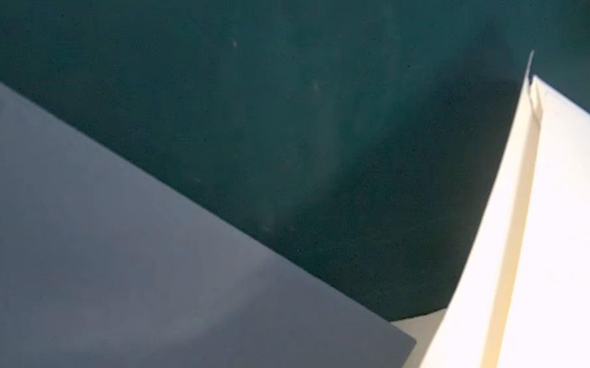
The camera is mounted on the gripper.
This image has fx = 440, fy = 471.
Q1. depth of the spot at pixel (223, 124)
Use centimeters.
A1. 10.3 centimeters

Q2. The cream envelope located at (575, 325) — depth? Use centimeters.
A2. 12.3 centimeters

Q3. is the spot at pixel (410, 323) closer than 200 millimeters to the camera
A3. yes

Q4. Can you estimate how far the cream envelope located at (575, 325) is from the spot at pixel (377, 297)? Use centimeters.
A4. 7.2 centimeters

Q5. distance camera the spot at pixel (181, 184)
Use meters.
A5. 0.101 meters

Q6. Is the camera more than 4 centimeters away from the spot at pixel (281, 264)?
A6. yes

